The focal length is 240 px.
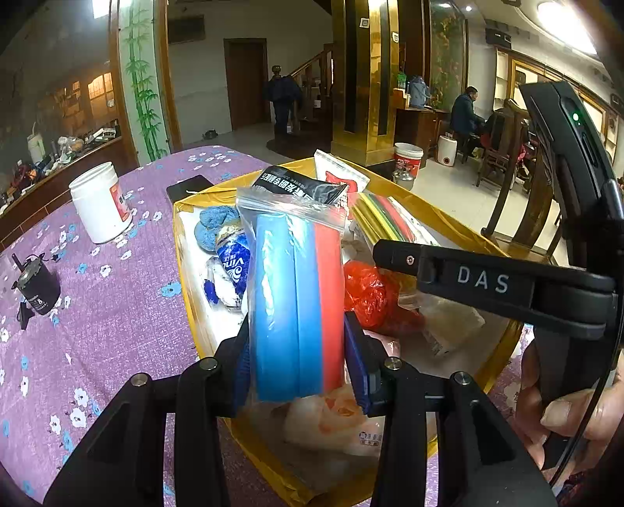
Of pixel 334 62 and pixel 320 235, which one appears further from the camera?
pixel 334 62

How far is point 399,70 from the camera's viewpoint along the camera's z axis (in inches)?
65.21

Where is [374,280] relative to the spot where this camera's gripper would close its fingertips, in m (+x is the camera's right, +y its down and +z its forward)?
(0.046, -0.020, 0.010)

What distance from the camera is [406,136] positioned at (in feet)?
7.113

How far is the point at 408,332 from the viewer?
0.141 m

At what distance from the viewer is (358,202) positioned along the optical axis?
0.171 m

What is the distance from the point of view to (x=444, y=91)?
7.862 feet

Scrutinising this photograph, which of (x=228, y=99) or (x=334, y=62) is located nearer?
(x=334, y=62)

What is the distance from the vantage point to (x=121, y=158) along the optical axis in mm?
845

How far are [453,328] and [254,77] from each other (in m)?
5.225

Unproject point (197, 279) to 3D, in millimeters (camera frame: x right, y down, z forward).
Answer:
(-96, 22, 213)

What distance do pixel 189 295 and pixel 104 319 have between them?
0.127 meters

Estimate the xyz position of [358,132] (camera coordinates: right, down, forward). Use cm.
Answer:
(50.4, -105.3, 182.5)

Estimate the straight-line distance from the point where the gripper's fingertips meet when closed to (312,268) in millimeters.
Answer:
36

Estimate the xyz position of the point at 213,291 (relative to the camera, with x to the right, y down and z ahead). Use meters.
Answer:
(-0.069, 0.028, 0.183)

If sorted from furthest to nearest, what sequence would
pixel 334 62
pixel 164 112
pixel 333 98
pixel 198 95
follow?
pixel 198 95 → pixel 333 98 → pixel 334 62 → pixel 164 112

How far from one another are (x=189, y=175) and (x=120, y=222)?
202 millimetres

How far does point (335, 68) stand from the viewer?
1585 millimetres

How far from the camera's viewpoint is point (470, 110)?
6.802 ft

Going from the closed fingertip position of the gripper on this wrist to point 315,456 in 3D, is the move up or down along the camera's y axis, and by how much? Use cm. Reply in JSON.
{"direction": "down", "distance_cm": 6.8}

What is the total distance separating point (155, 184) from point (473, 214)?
2302 millimetres

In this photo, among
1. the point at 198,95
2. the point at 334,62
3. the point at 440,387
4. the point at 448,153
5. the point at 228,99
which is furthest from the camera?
the point at 228,99

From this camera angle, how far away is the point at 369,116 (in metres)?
1.673

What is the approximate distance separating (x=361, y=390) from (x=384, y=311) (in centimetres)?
7.0

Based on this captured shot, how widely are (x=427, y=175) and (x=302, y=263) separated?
9.237ft

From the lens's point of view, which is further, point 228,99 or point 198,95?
point 228,99

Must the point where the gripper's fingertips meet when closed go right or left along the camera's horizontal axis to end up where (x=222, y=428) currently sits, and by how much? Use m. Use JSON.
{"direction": "left", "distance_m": 0.048}
